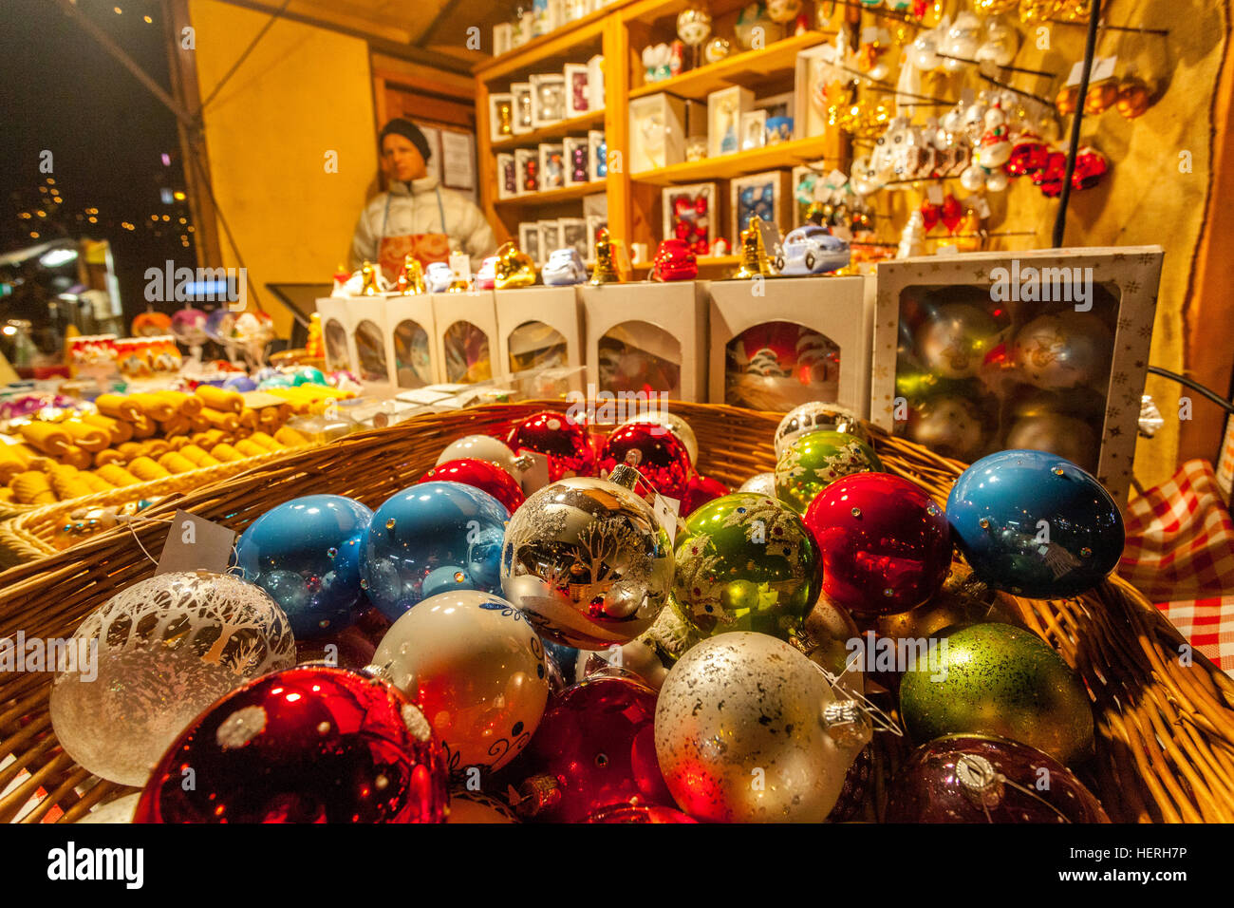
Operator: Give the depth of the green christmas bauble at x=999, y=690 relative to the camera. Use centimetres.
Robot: 29.0 cm
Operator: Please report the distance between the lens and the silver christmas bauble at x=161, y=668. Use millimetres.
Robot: 274 mm
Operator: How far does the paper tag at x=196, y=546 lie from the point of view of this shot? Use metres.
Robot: 0.369 m
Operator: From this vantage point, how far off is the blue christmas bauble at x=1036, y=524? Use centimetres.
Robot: 32.0 cm
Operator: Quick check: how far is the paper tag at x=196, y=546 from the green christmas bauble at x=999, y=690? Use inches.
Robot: 14.2 in
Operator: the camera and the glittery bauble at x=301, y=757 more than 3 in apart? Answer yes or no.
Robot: yes
